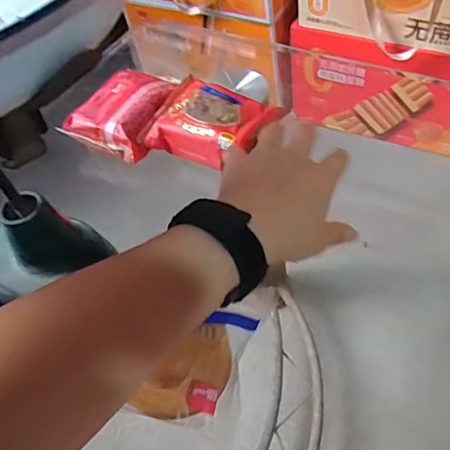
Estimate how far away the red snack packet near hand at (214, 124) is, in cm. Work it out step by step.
Edges: (142, 143), (287, 110)
True span ~ 14.6 cm
Apparent span = sqrt((287 - 142)**2 + (143 - 110)**2) = 149 px
Focal length ~ 490 px
Distance = focal length * true span / apparent span = 490 * 14.6 / 149 = 48.0 cm
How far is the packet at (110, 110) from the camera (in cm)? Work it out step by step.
Edges: (135, 70), (98, 149)
True span ~ 9.0 cm
Apparent span = sqrt((135 - 98)**2 + (149 - 70)**2) = 87 px
Distance = focal length * true span / apparent span = 490 * 9.0 / 87 = 50.7 cm
